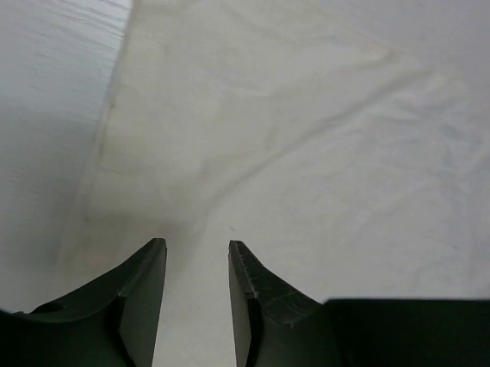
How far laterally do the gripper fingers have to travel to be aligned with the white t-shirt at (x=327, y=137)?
8.6 centimeters right or so.
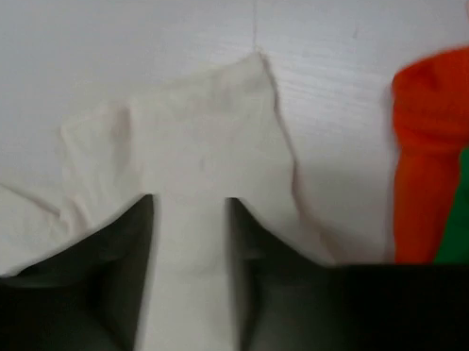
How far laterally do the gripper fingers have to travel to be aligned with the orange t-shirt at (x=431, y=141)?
11.7 centimeters right or so.
